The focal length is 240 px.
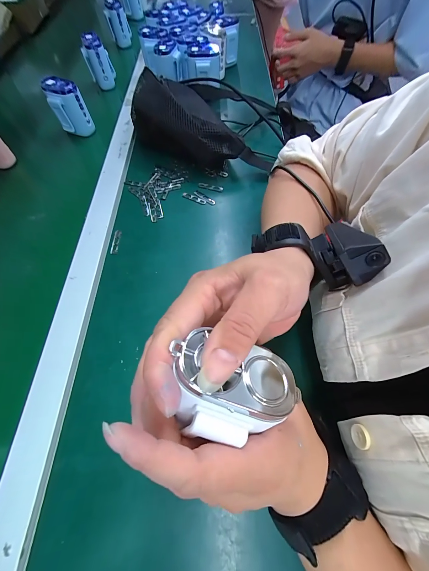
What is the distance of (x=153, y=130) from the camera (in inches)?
15.95

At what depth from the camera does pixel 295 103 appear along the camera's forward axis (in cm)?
72.8

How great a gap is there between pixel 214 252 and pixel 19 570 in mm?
360

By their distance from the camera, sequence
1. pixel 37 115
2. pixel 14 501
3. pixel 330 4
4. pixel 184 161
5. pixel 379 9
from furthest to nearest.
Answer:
pixel 37 115 > pixel 330 4 > pixel 379 9 > pixel 184 161 > pixel 14 501

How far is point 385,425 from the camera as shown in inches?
5.90

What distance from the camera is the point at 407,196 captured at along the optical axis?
0.569ft

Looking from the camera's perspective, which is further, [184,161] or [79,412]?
[184,161]

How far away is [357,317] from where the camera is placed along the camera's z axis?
0.17m

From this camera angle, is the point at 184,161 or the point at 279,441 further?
the point at 184,161

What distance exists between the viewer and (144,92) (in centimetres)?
41.7

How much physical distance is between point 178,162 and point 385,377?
1.432 ft

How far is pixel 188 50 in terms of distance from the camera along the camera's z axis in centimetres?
48.2

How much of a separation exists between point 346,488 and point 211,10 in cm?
88.7

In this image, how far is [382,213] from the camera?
0.631ft

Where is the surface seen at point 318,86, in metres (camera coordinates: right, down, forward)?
(0.300, -0.575, 0.688)

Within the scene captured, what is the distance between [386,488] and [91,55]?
0.83m

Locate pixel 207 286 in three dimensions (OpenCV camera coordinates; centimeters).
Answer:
(-0.4, 0.0, 14.6)

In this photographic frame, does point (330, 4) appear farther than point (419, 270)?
Yes

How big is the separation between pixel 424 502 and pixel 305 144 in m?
0.31

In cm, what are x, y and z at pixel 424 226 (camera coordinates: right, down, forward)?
(13.8, -3.9, 15.6)

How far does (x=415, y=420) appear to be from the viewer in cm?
13.2

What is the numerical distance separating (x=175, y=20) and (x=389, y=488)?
0.87 meters

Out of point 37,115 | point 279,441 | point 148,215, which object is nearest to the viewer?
point 279,441
